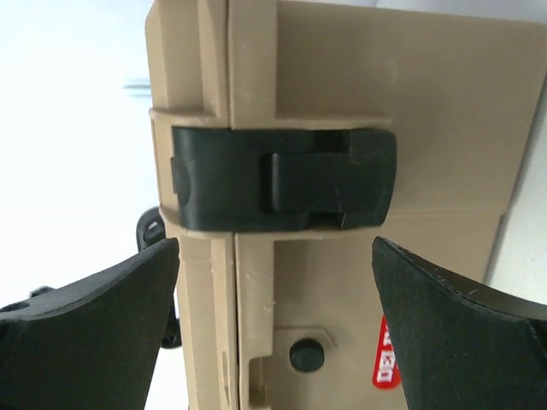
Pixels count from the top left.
Along the gripper's pointing direction, how far is the fingertip plane from the black side latch located at (242, 179) (cm)?
=> About 1.9 centimetres.
how much to nudge the hand left or right for the red oval label located at (386, 377)
In cm, please.
=> 7.0 centimetres to the right.
Left of the end effector or right of it, where's the black side latch located at (242, 179)?
=> Left.
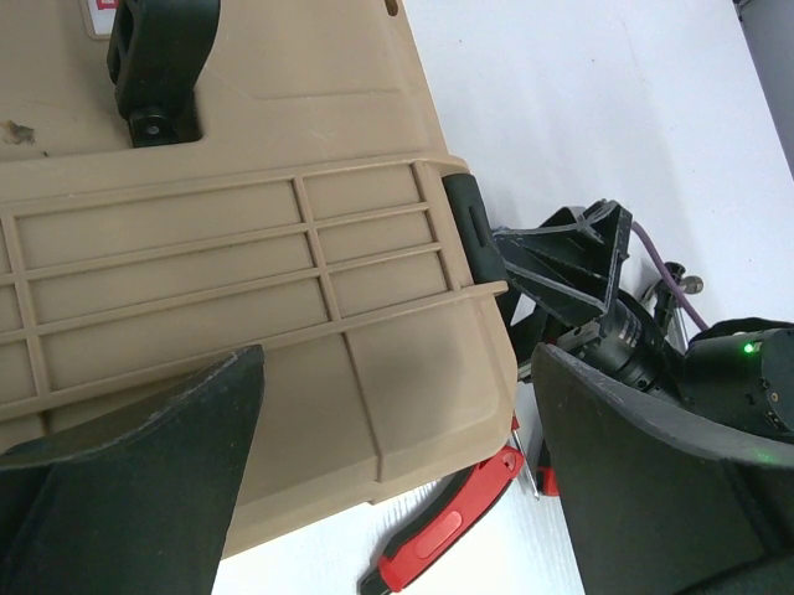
Along the gripper's pointing direction, how far is the fingertip plane from the toolbox located at (290, 229) (cm)?
=> About 3.8 centimetres.
how much to nudge the hand left or right for the toolbox located at (290, 229)
In cm, please.
=> 3.4 centimetres to the left.
Left of the end effector or right of it, where's the black side latch located at (161, 37)?
=> Left.
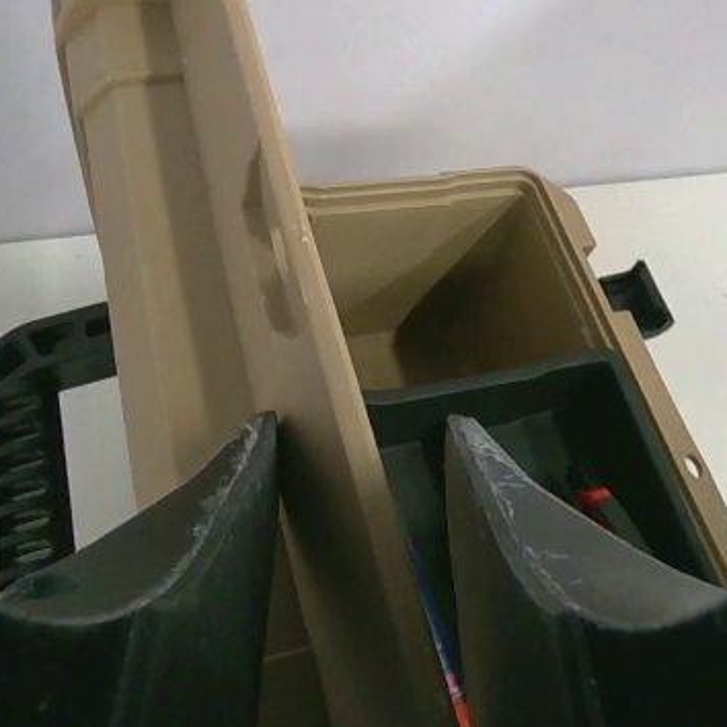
Along the gripper's pointing direction, how far is the fingertip plane from the black side latch located at (629, 288) (cm)?
=> About 29.1 centimetres.
how much to nudge the hand left or right for the black side latch located at (629, 288)
In cm, please.
=> 17.7 centimetres to the right.
